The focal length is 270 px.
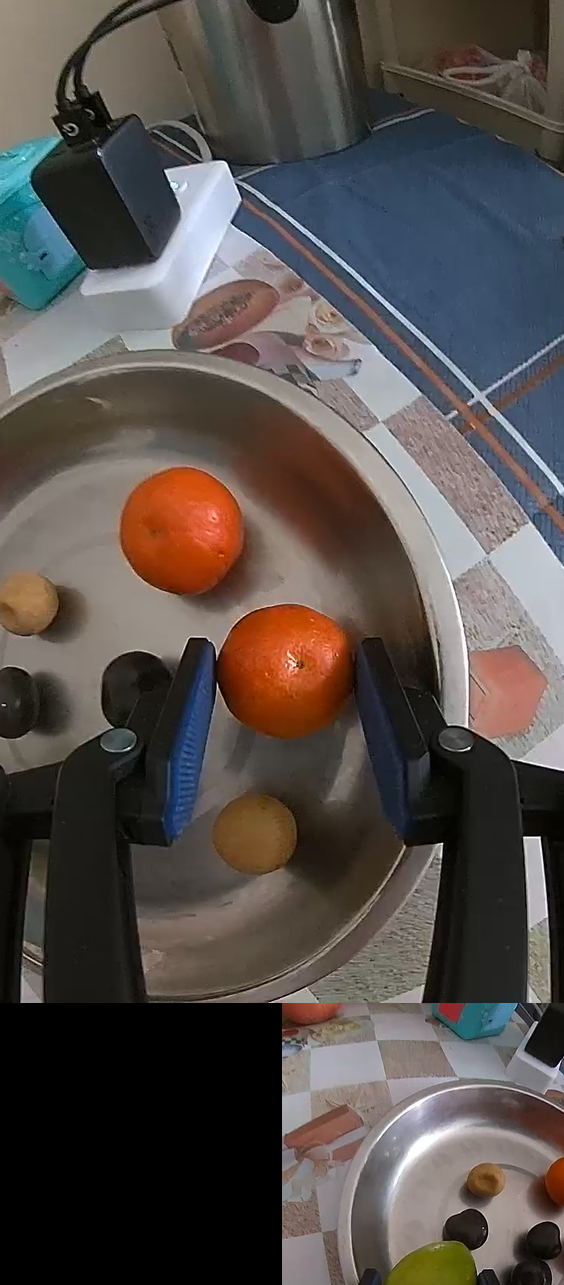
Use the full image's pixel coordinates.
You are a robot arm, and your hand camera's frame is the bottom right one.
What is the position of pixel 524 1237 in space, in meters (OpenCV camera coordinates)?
(0.074, 0.065, 0.182)

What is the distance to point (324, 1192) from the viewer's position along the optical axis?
0.574ft

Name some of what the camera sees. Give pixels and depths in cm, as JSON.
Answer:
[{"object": "steel plate", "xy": [421, 1140], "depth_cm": 19.7}]

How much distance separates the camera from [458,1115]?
211mm

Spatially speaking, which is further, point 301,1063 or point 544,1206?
point 301,1063

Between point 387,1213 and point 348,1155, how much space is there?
0.053 m

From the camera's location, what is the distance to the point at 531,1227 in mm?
187

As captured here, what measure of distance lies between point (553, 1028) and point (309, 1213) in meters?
0.257

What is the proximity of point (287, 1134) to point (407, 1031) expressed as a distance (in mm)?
170

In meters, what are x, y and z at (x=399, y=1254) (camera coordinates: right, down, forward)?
(-0.015, 0.068, 0.158)

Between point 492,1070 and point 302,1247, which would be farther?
point 492,1070

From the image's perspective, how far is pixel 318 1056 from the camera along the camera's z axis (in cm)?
24.4

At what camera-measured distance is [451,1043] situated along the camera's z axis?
0.289 meters

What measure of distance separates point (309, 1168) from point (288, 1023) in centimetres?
20.5

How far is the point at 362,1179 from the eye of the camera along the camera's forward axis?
0.501 ft

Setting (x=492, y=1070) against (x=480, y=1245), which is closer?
(x=480, y=1245)

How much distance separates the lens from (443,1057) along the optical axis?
27.1cm

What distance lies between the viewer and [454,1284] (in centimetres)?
9.8
